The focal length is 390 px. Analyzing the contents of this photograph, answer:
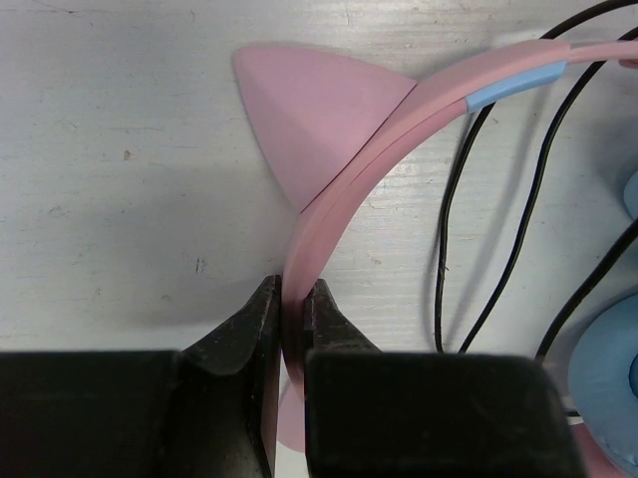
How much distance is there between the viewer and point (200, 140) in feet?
0.407

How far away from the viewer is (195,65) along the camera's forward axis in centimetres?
11.4

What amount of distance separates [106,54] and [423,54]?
9.3cm

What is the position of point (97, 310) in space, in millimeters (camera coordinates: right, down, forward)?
(-82, 26, 148)

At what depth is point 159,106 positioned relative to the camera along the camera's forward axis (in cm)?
11.8

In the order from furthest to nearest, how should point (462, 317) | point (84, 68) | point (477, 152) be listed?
1. point (462, 317)
2. point (477, 152)
3. point (84, 68)

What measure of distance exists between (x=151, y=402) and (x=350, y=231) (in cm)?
11.6

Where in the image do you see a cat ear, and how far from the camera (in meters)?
[304,119], 0.106 meters

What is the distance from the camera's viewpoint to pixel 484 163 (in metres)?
0.139

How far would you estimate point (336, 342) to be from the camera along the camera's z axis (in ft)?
0.272

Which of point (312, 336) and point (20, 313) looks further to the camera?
point (20, 313)

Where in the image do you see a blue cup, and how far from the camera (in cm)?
(608, 378), 15.5 cm

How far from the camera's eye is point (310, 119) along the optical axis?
0.348 feet

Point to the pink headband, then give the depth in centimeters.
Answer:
[344,199], 10.6 centimeters

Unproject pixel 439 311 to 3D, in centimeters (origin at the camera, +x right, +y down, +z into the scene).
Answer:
(5.4, 2.9, 16.5)

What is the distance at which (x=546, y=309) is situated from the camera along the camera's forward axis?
6.88 inches

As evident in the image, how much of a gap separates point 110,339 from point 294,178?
0.102 meters

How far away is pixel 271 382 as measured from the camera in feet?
0.301

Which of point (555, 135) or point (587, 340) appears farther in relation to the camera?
point (587, 340)

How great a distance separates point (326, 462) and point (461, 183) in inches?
5.14
